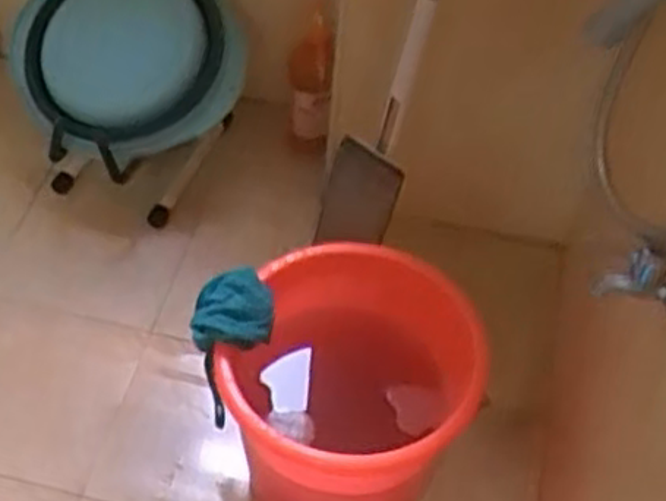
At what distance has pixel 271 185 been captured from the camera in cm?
171.2

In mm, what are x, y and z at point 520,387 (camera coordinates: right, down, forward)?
(279, 207, 1462)

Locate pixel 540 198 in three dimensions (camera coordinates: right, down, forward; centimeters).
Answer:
(34.7, -8.5, 166.9)

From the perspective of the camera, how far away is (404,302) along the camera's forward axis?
3.908ft

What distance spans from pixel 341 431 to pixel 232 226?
58.4 cm

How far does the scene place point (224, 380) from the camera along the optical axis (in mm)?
1095

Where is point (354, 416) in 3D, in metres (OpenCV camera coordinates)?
(0.028, 0.214, 1.232)

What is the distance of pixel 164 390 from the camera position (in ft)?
4.728

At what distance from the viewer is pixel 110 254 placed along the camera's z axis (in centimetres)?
160.1

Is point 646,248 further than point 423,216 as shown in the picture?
No

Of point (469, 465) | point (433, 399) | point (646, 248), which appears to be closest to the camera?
point (646, 248)

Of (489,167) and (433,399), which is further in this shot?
(489,167)

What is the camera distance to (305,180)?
1.708 metres

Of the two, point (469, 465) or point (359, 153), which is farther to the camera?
point (469, 465)

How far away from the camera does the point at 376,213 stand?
1.353 meters

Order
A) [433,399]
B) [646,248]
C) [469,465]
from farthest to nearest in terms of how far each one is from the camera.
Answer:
[469,465] > [433,399] > [646,248]

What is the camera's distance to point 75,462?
136.2cm

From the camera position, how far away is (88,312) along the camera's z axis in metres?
1.523

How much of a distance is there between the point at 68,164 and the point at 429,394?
31.43 inches

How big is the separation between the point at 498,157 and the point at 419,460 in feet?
2.423

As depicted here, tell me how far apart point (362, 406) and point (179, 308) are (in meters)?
0.424

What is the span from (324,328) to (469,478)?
38.7 centimetres

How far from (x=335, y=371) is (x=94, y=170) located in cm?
66.1
